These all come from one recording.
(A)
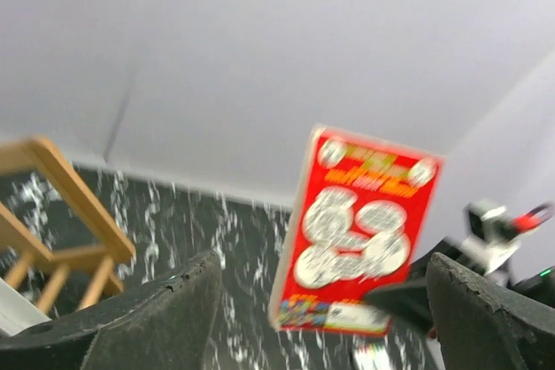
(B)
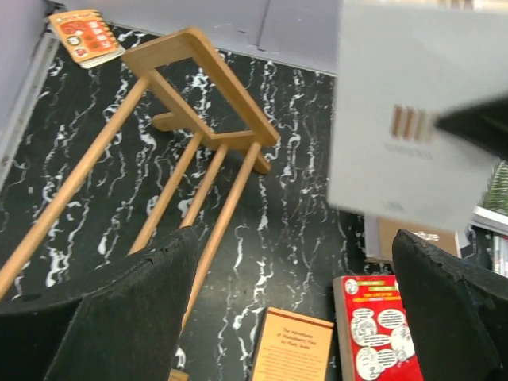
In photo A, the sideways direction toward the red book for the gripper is right.
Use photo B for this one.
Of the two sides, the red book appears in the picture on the right.
